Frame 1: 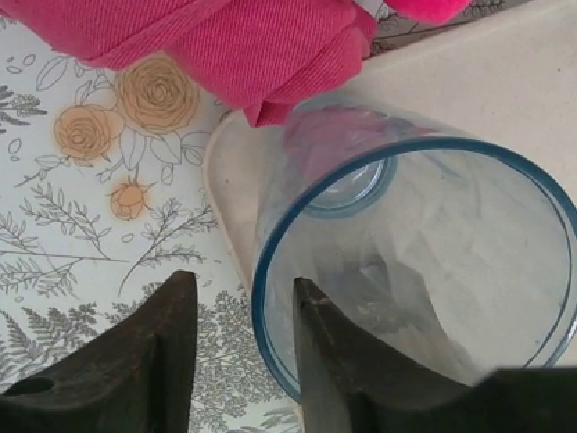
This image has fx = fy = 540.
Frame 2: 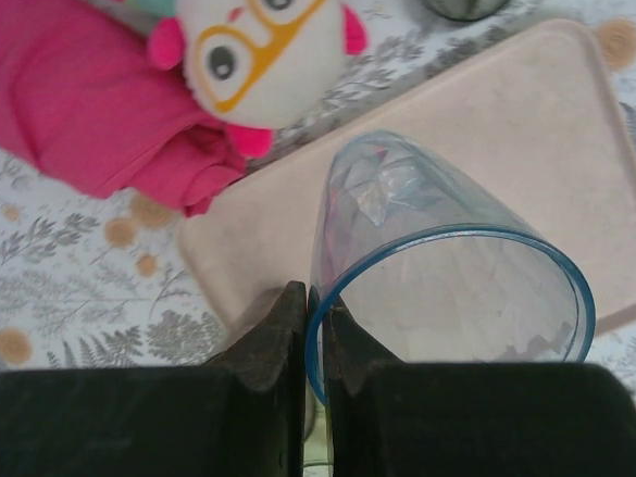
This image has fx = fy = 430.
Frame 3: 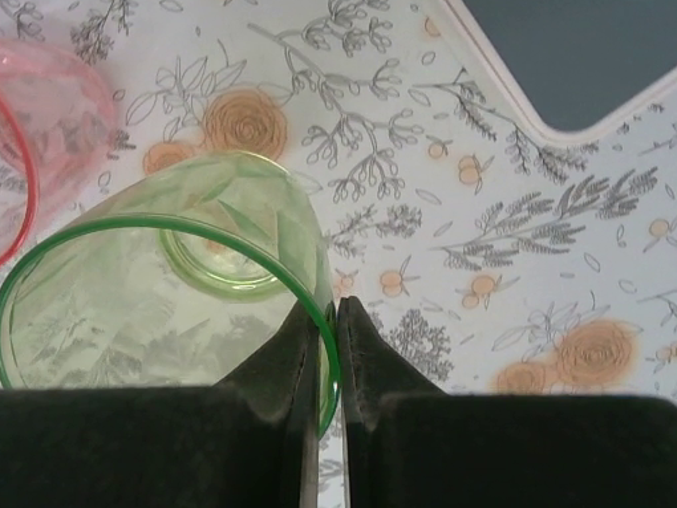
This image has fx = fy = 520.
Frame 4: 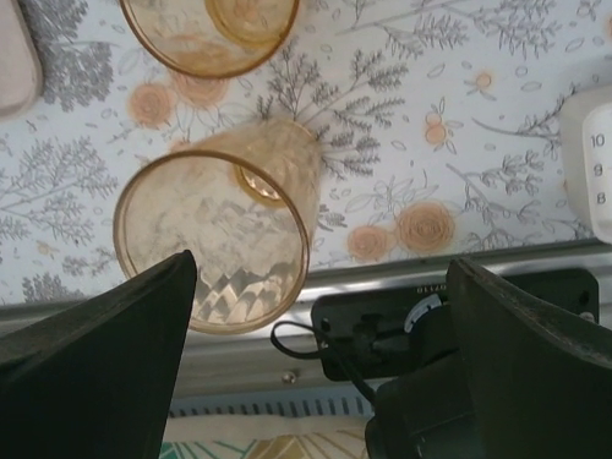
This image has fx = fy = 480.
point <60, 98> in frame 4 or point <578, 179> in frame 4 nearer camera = Point <578, 179> in frame 4
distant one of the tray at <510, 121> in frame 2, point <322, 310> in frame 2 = The tray at <510, 121> in frame 2
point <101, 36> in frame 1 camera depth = 6.8 in
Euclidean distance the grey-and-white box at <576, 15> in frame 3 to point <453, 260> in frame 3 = 5.1 in
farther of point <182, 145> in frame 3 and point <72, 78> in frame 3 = Point <182, 145> in frame 3
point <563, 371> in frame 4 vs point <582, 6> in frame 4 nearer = Point <563, 371> in frame 4
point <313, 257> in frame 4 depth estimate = 13.8 in
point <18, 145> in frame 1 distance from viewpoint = 9.9 in
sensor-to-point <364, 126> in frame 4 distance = 12.1 in
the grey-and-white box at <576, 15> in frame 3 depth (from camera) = 6.5 in
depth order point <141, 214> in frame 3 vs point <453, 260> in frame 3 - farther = Point <453, 260> in frame 3
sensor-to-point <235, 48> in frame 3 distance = 8.9 in
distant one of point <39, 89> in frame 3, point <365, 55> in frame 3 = Point <365, 55> in frame 3
